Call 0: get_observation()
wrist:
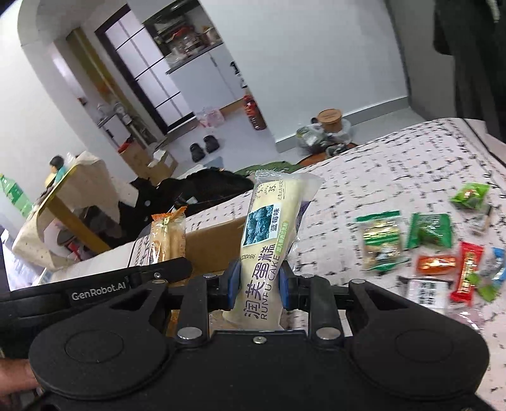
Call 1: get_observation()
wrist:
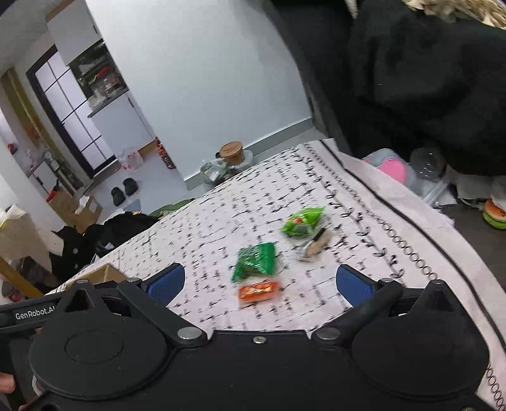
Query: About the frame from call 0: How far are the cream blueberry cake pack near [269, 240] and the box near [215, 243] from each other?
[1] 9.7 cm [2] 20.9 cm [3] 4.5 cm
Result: 2
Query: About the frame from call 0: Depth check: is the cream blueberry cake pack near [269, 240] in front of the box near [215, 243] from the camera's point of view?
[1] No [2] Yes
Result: 2
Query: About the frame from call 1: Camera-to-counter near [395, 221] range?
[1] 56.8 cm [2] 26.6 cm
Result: 2
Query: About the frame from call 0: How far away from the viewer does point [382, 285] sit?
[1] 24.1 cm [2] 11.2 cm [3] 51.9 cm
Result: 1
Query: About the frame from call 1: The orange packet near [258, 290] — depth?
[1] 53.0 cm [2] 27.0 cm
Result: 2
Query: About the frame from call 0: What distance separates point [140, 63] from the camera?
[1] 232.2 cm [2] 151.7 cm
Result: 1
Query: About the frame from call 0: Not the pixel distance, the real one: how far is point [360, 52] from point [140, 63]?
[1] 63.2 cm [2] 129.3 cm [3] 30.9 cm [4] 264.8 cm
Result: 4
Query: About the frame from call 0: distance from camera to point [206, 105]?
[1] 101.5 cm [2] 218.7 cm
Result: 2
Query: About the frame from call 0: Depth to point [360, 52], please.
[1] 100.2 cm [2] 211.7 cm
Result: 1
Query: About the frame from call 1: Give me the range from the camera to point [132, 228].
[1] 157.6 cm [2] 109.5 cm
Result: 2
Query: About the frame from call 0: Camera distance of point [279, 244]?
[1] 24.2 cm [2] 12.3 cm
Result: 2
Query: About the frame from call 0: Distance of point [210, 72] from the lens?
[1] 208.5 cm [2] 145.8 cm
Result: 1
